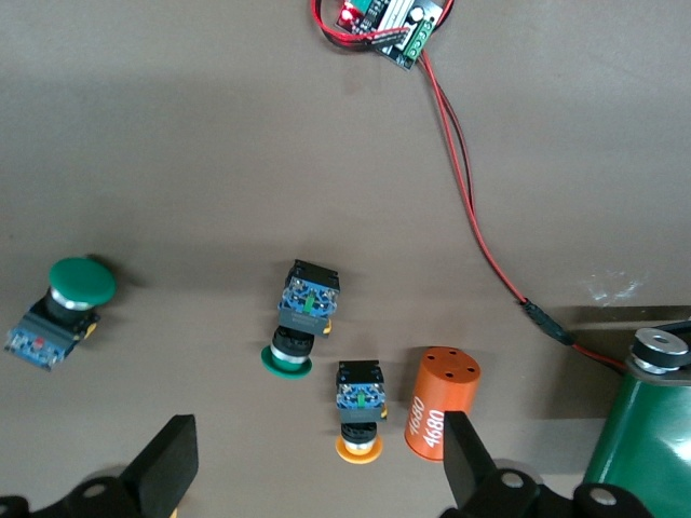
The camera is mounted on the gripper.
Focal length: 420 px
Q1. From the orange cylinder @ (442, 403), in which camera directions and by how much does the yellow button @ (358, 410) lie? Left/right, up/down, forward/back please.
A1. Left: 6.0 centimetres, down: 1.1 centimetres, forward: 1.6 centimetres.

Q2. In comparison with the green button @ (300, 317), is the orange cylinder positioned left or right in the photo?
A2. Right.

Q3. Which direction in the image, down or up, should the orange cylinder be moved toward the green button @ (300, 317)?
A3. Up.

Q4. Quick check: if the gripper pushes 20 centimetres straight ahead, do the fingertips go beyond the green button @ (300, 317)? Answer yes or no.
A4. Yes.

